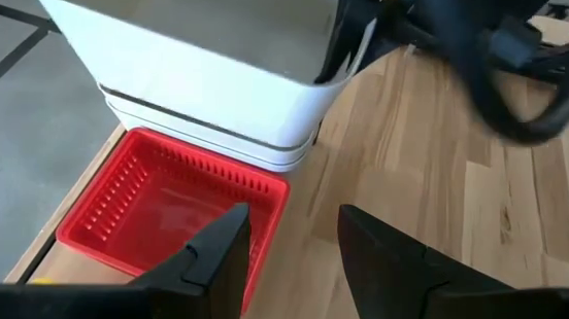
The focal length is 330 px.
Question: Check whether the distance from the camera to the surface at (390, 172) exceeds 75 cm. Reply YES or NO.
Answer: NO

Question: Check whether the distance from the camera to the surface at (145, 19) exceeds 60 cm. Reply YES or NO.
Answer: NO

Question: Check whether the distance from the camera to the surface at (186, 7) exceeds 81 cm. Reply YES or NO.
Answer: NO

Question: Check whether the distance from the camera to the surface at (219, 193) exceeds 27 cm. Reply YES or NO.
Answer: YES

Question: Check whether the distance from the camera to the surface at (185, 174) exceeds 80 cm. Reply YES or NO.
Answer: NO

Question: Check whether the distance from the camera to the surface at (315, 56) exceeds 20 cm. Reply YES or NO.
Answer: YES

